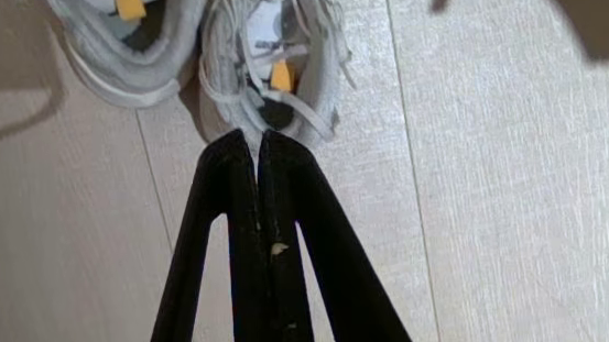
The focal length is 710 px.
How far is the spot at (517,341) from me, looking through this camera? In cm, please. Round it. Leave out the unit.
70
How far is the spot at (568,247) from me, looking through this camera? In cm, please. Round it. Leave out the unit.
69
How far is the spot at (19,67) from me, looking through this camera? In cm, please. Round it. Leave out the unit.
52
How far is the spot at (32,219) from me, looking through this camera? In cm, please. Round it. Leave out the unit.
55
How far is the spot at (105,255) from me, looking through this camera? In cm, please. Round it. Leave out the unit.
57
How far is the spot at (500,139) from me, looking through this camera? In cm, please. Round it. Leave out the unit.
64
